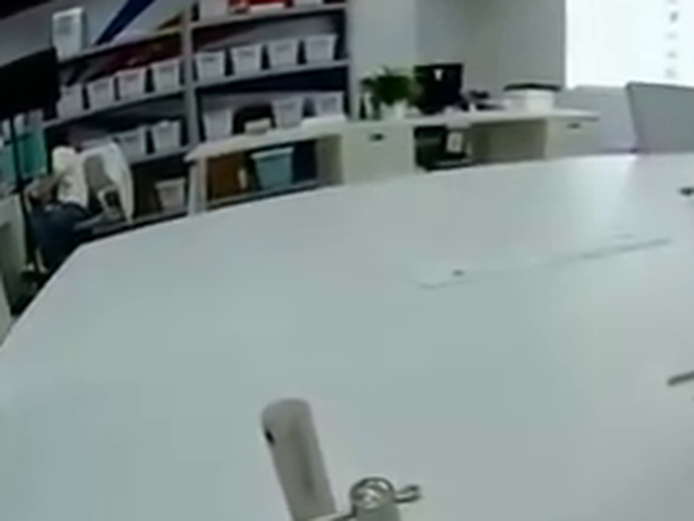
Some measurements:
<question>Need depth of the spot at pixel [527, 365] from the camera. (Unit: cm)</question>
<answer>approximately 32.8 cm</answer>
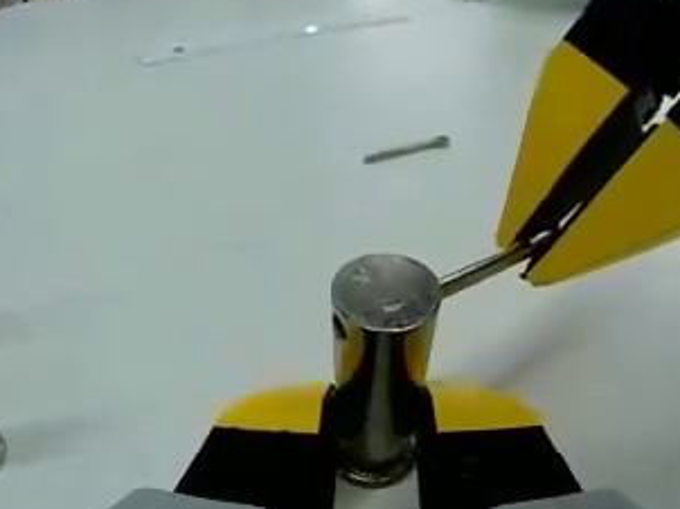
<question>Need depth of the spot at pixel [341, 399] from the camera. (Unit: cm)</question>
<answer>approximately 10.0 cm</answer>
